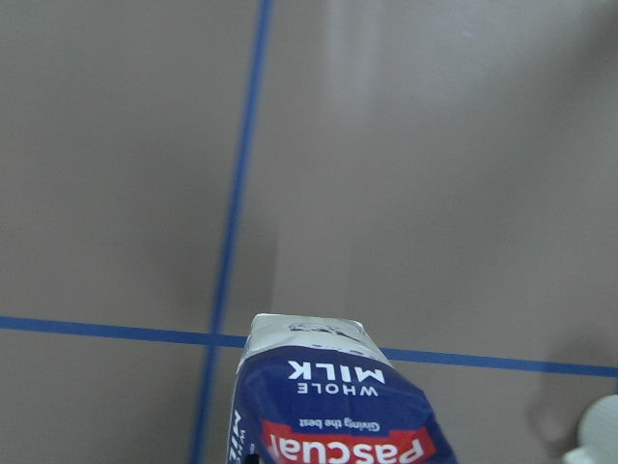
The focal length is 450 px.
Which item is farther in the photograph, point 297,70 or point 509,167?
point 509,167

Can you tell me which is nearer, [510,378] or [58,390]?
[58,390]

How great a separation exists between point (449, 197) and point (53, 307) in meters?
0.356

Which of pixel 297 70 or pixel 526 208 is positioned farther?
pixel 526 208

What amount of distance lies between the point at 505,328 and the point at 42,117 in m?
0.448

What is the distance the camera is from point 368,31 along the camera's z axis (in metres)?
0.407

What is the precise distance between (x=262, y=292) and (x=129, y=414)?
0.486 feet

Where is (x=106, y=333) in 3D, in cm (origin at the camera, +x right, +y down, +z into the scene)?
(-16.8, 8.2, 37.2)

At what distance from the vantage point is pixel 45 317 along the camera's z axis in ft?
1.199

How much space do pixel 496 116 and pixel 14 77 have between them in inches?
16.63

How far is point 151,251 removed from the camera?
378mm

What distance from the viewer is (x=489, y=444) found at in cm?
42.2

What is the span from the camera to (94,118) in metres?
0.372

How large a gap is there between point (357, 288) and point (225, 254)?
0.121m

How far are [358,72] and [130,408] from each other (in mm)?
350

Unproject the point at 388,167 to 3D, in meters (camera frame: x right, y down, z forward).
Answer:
(0.072, -0.061, 0.409)

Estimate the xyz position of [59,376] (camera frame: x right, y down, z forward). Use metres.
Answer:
(-0.205, 0.116, 0.367)

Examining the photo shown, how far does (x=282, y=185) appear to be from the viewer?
1.295ft

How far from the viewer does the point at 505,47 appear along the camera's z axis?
0.427 m

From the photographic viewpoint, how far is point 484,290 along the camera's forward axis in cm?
42.3

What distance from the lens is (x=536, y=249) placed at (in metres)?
0.431
